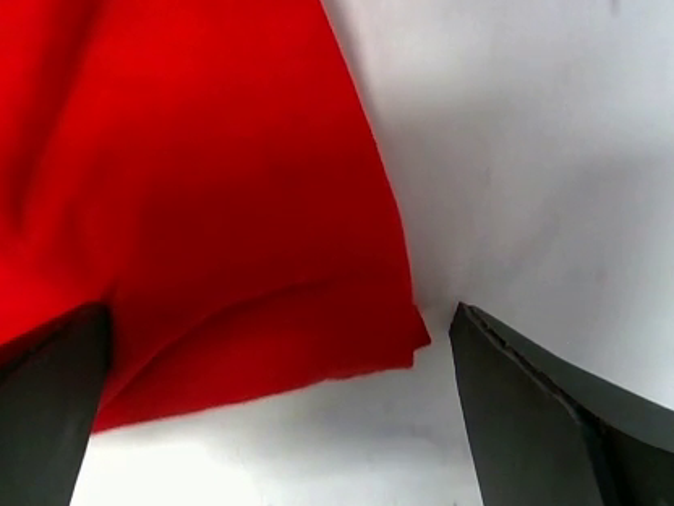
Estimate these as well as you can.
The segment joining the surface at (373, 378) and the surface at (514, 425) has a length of 59 mm.
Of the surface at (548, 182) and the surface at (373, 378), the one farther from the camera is the surface at (373, 378).
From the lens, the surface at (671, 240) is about 142 mm away.
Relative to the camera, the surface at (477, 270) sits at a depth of 147 mm.
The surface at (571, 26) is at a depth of 120 mm.
